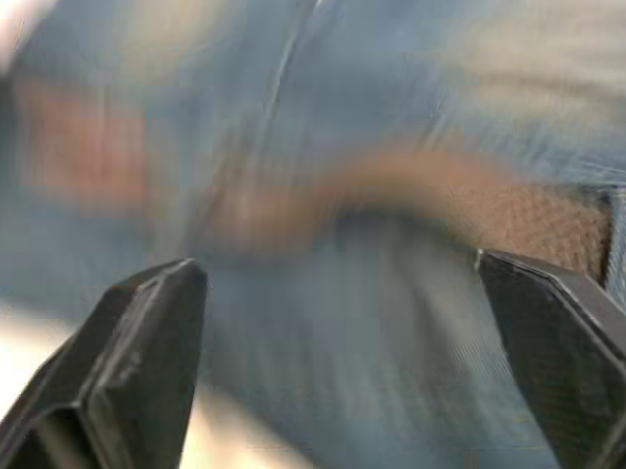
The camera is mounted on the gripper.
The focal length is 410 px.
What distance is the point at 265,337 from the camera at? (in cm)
17 centimeters.
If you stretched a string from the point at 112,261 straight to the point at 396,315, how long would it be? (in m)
roughly 0.15 meters
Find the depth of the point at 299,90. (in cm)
I'd say 24 centimeters.
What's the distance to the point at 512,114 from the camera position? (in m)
Roughly 0.19 meters from the viewpoint.
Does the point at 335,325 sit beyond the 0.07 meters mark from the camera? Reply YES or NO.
YES
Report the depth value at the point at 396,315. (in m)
About 0.16 meters from the camera.
